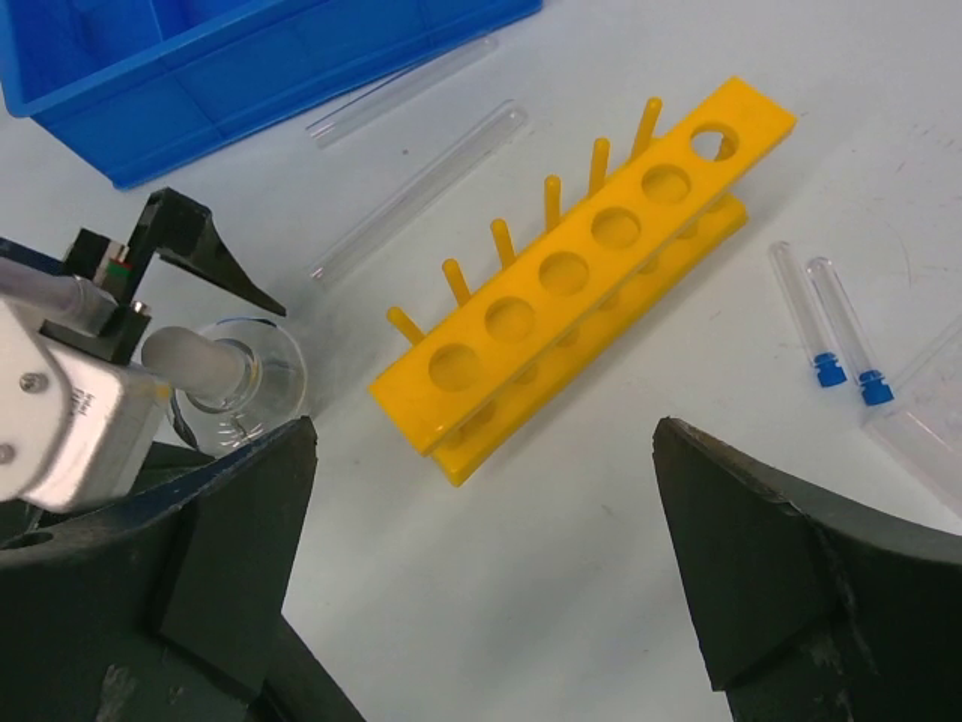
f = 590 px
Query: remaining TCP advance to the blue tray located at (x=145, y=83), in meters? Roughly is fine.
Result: 0.28
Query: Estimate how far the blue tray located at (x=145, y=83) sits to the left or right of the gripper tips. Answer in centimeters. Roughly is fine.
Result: left: 21
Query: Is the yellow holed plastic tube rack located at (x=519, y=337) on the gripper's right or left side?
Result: right
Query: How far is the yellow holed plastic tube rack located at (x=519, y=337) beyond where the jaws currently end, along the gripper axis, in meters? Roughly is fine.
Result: 0.09
